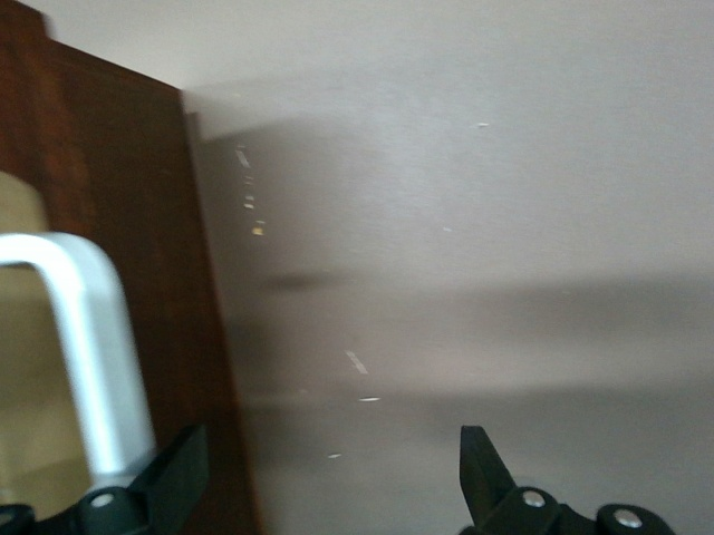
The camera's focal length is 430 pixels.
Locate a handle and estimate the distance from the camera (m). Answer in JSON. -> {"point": [95, 344], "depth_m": 0.129}
